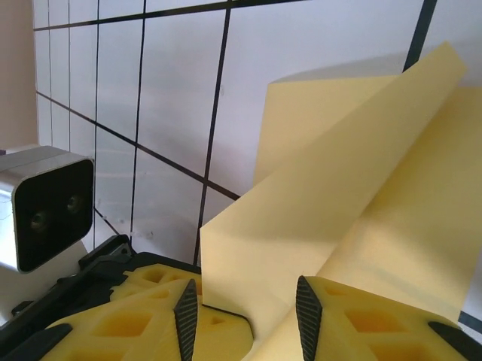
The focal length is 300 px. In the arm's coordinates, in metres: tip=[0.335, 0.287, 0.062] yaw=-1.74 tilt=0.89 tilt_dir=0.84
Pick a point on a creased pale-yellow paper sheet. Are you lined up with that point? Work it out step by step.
Creased pale-yellow paper sheet: pixel (250, 272)
Spot straight below the gripper: (321, 262)
Gap right in the picture ≈ -0.026 m
Gap up in the picture ≈ -0.007 m
Picture right, in the arm's axes = (cos(yaw), sin(yaw)) = (cos(-1.74), sin(-1.74)) = (-0.168, -0.986)
Picture up, in the arm's axes = (-sin(yaw), cos(yaw)) = (0.986, -0.168)
Move = gap right × picture right + gap up × picture up = -0.026 × (-0.168, -0.986) + (-0.007) × (0.986, -0.168) = (-0.003, 0.027) m
New position = tip + move = (0.335, 0.287) + (-0.003, 0.027) = (0.332, 0.314) m
Length of the move = √((-0.003)² + 0.027²) = 0.027 m
Lined up (within 0.02 m)? 0.027 ≥ 0.02, so no
